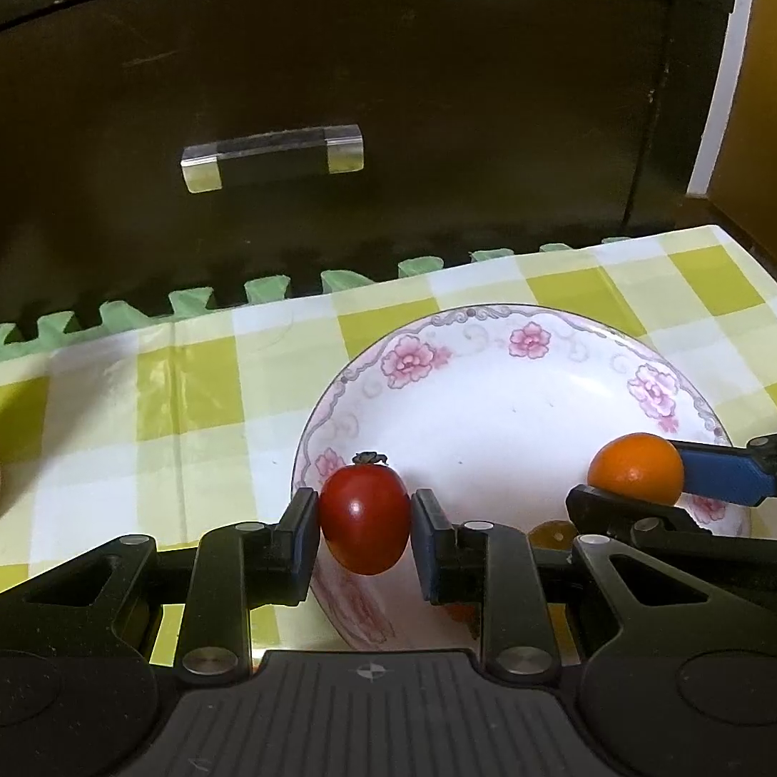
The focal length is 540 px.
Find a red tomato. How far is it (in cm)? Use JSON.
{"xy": [365, 508], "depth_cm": 14.7}
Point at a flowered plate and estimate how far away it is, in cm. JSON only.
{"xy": [488, 404], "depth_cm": 24.0}
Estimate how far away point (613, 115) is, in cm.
26.6
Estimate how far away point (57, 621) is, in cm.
6.2
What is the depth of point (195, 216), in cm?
27.4
